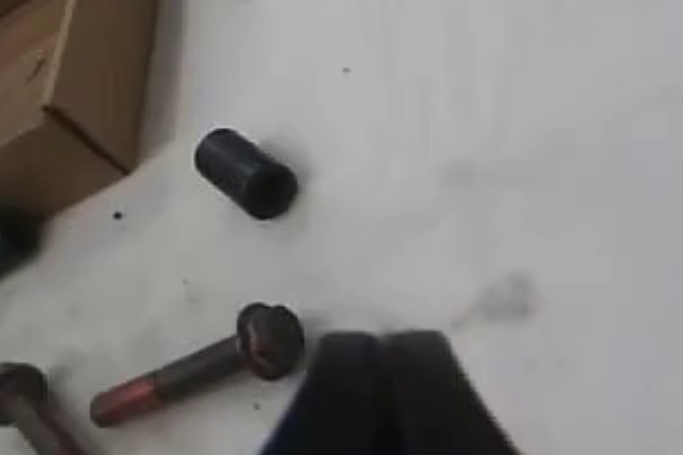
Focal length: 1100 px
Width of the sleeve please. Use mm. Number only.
17
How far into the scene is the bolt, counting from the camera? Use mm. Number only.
297
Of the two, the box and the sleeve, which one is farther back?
box
